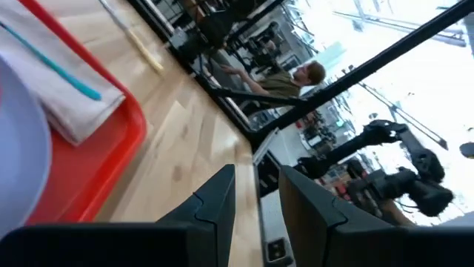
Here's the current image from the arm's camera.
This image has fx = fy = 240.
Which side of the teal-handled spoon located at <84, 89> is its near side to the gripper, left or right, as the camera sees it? Right
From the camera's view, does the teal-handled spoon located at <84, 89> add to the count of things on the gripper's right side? No
